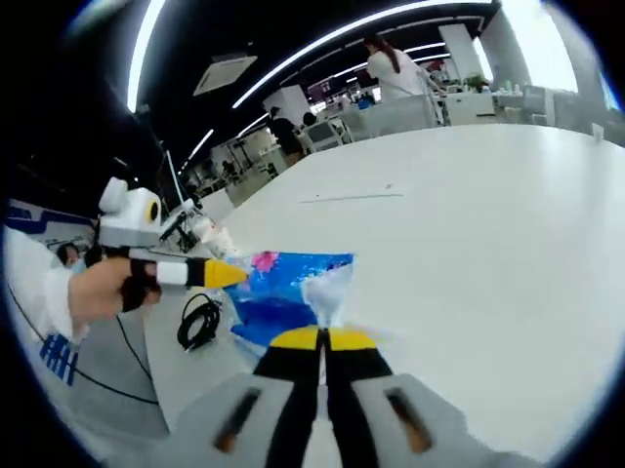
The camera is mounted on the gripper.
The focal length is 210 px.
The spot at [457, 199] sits 28.7 cm from the camera.
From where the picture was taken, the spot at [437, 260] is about 22.0 cm away.
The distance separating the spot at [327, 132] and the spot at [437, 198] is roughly 285.9 cm.
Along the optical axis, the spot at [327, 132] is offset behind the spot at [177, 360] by 250.5 cm.
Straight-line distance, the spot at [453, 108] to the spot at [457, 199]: 280.6 cm.
